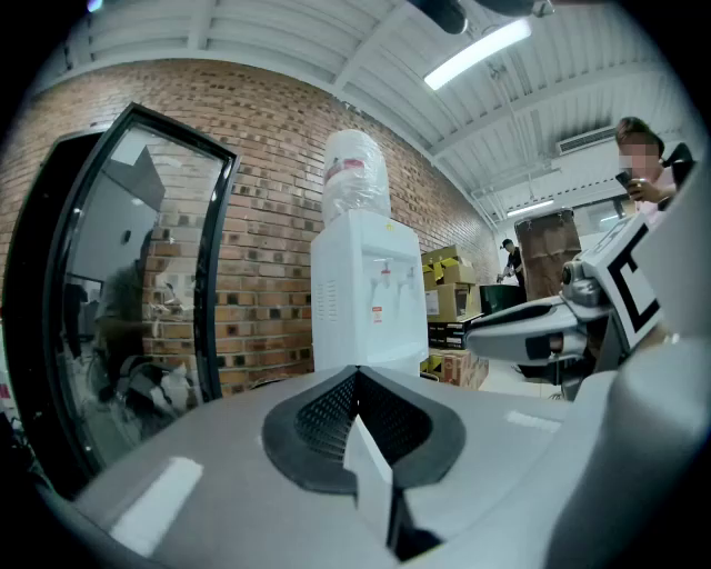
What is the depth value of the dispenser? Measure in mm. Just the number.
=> 384
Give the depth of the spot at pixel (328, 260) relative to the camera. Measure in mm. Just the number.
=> 486
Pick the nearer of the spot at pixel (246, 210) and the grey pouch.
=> Not in frame.
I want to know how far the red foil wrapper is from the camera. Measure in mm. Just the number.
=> Red foil wrapper not found.
